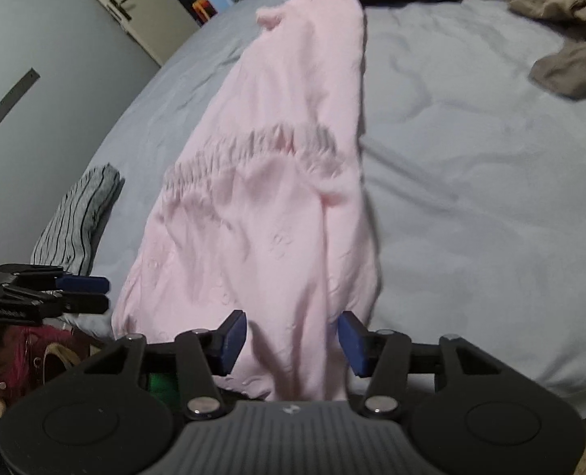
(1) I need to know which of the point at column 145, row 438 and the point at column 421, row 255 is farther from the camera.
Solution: The point at column 421, row 255
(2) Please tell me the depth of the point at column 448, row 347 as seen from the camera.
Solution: 8.1 centimetres
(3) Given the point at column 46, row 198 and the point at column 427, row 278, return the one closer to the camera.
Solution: The point at column 427, row 278
